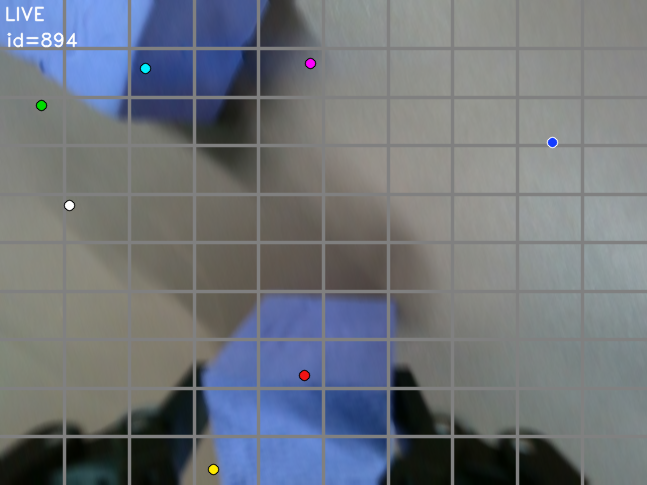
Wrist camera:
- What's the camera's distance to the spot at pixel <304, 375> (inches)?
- 4.6 inches.
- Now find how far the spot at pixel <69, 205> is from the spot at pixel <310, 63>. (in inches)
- 5.3 inches.
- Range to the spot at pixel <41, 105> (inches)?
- 6.9 inches.
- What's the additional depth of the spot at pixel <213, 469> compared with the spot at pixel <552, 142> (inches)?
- 3.4 inches.
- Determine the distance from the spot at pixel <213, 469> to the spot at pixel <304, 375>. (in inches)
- 5.9 inches.
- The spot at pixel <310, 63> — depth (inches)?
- 5.7 inches.
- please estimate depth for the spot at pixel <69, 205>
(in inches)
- 7.4 inches.
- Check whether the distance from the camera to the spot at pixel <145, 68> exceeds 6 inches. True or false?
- False.
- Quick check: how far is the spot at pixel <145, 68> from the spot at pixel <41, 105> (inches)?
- 4.2 inches.
